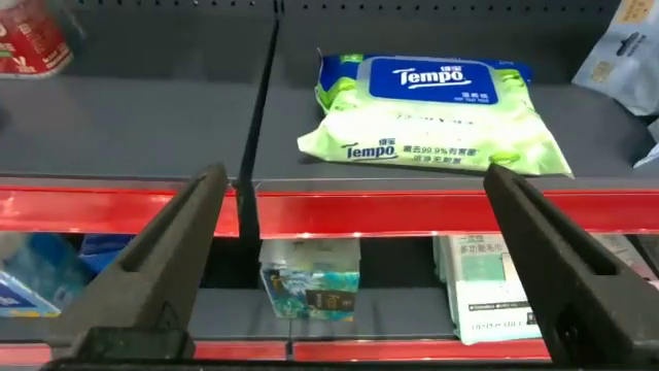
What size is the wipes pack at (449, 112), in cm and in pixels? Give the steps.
Actual span: about 16.8 cm
Edges: (321, 104), (540, 119)
Apparent span = sqrt((540 - 321)^2 + (119 - 104)^2) = 220 px
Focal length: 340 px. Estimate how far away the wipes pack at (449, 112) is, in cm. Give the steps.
Distance from the camera = focal length * actual span / apparent span = 340 * 16.8 / 220 = 26.0 cm
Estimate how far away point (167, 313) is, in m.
0.079
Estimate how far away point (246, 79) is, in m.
0.354
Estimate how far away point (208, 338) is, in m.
0.580
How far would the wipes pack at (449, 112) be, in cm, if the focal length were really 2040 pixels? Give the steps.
Distance from the camera = focal length * actual span / apparent span = 2040 * 16.8 / 220 = 155.8 cm
